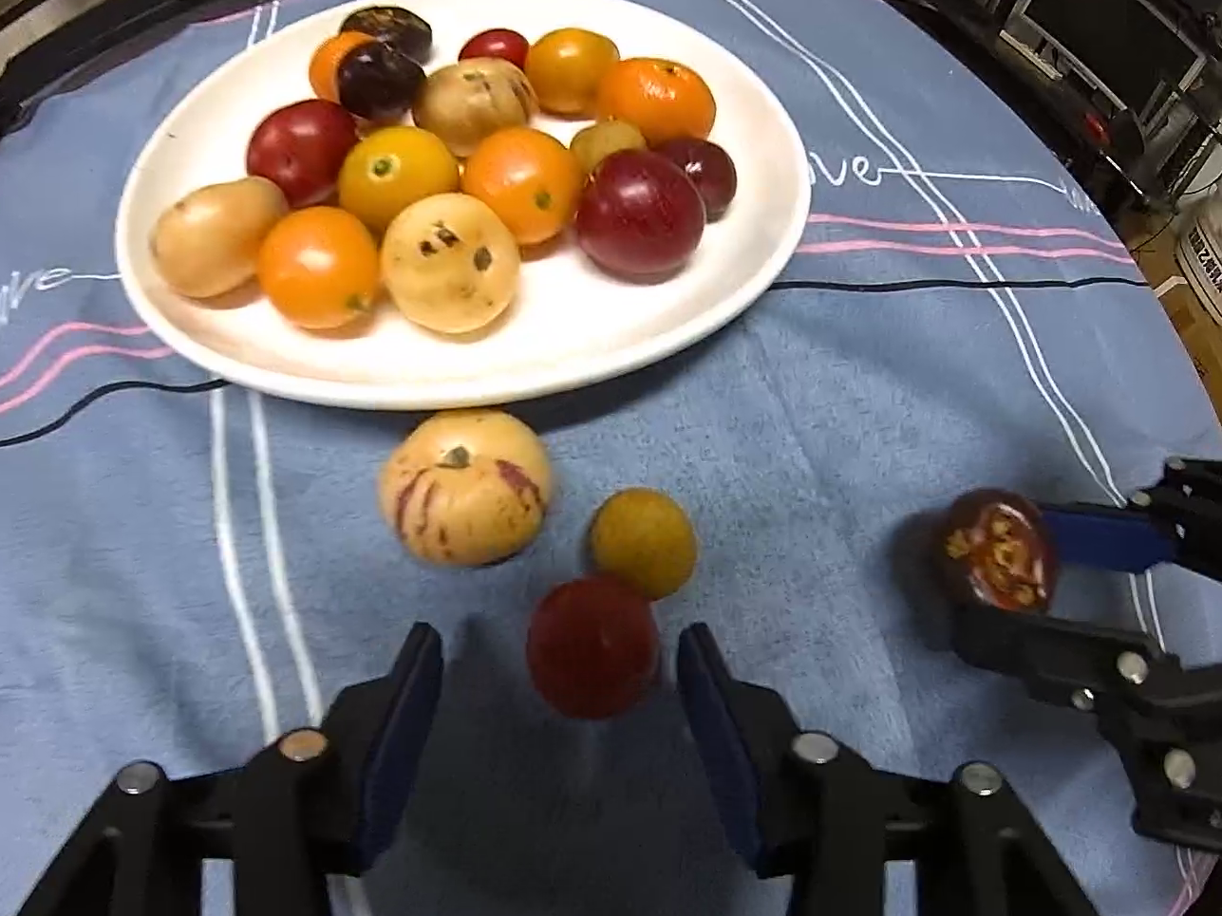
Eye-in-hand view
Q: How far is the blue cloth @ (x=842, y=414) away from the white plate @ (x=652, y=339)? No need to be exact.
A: Around 8 centimetres.
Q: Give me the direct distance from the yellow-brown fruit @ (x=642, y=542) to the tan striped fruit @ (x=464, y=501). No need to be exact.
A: Around 4 centimetres.
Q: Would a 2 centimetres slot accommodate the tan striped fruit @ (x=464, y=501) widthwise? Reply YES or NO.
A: NO.
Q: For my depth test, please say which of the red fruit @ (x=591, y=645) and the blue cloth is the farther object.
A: The blue cloth.
